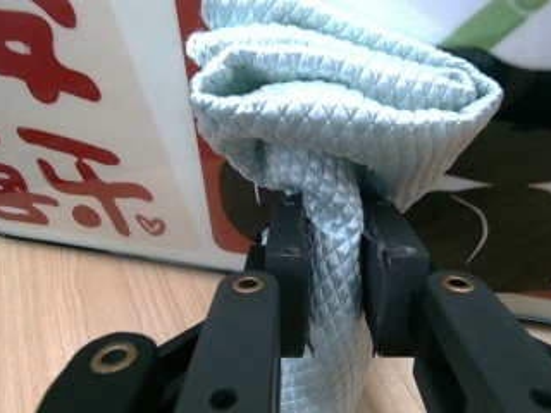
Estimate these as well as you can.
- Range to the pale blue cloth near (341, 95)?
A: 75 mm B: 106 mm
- A
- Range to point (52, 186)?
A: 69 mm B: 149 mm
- B
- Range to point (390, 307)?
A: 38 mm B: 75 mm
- B
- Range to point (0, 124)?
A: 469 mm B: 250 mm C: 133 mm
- C
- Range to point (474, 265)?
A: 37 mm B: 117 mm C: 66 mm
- B
